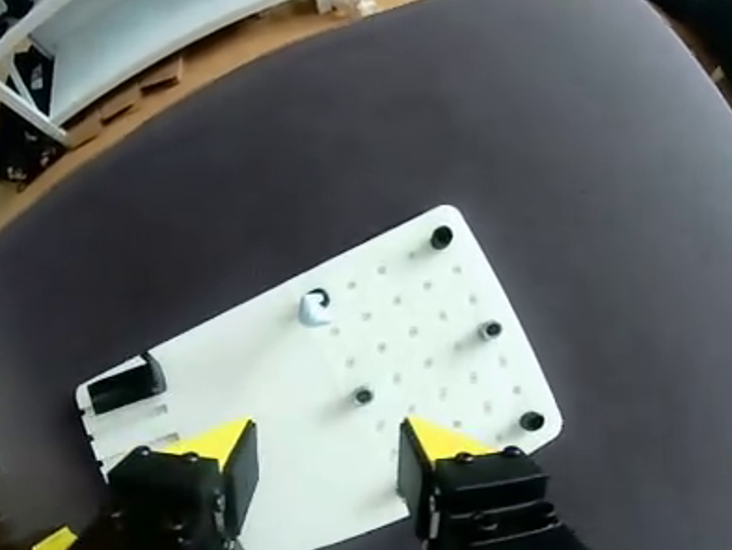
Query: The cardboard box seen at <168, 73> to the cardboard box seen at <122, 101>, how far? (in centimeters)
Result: 20.9 cm.
